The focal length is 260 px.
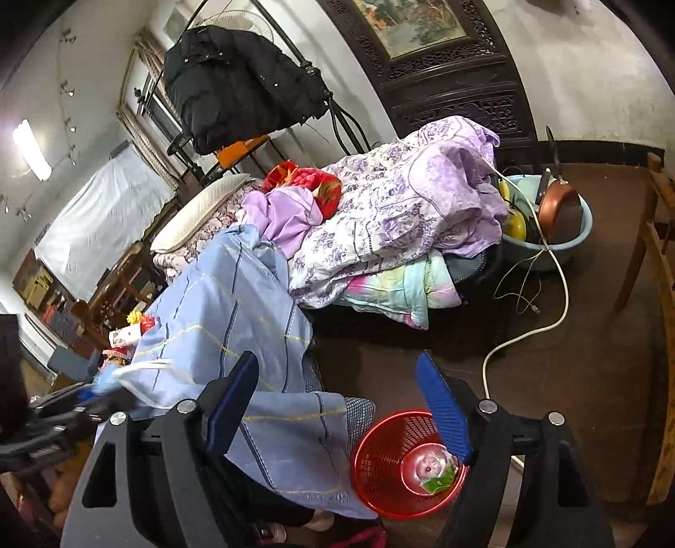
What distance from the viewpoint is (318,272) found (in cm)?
57.3

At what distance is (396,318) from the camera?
53.8 cm

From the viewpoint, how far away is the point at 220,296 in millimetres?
432

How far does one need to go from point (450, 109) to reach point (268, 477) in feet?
3.951

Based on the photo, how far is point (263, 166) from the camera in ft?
5.806

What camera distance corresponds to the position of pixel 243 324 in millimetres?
450

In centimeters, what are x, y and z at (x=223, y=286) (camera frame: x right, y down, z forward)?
(-22.3, -0.3, 46.8)

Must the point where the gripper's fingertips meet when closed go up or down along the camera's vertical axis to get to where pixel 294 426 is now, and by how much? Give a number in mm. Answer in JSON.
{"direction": "down", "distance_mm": 166}

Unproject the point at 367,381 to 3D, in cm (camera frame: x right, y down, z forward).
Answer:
(8.1, 27.1, 71.3)

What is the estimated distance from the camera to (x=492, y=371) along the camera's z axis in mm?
533

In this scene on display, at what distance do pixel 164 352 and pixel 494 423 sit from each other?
0.446 m

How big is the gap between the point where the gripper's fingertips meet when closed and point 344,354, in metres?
0.716

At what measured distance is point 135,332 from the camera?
16.39 inches

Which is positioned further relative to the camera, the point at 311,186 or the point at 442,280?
the point at 311,186

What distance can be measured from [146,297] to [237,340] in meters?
1.180

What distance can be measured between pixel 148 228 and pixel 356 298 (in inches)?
132.49

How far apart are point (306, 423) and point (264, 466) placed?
0.096 metres

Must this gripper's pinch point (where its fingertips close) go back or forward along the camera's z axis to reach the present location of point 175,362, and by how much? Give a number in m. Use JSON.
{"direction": "forward", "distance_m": 0.180}

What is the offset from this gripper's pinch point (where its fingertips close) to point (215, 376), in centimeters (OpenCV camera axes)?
(-17.1, 8.6, 18.5)

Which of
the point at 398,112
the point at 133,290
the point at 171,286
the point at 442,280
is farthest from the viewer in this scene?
the point at 133,290

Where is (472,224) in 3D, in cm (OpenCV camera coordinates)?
(22.6, -10.7, 39.2)

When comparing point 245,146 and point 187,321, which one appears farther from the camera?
point 245,146

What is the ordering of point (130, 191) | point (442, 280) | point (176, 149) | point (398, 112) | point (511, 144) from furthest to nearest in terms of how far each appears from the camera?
point (130, 191) → point (176, 149) → point (398, 112) → point (511, 144) → point (442, 280)

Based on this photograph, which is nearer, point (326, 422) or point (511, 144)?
point (326, 422)

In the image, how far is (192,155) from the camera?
1.857 meters

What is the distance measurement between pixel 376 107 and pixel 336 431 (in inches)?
56.15

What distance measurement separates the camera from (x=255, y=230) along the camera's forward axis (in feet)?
2.157
